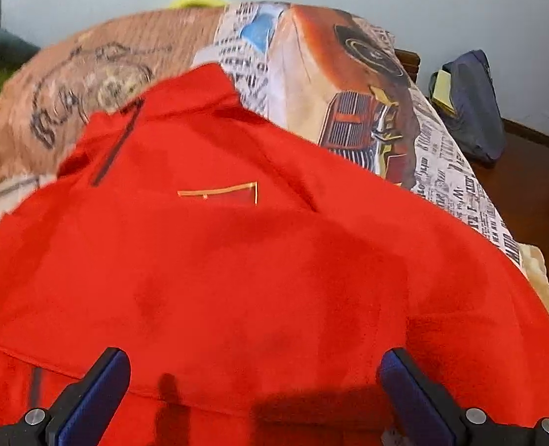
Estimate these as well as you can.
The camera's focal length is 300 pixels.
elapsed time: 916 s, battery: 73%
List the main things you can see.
Red garment, printed cloth, dark bag, wall, gripper fingers
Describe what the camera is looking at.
A red piece of clothing is spread out over a patterned cloth printed with newspaper-like text and a vintage car. A dark bag sits in the background near a pale wall. Two dark gripper fingers reach in from the bottom of the view.
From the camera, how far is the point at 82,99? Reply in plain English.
39.1 cm.
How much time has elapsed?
The elapsed time is 916 seconds.
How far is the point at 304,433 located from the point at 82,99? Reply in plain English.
Approximately 52.1 cm.
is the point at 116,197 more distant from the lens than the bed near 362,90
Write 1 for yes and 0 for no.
0
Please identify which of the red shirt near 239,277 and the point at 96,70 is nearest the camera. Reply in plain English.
The red shirt near 239,277 sits closer.
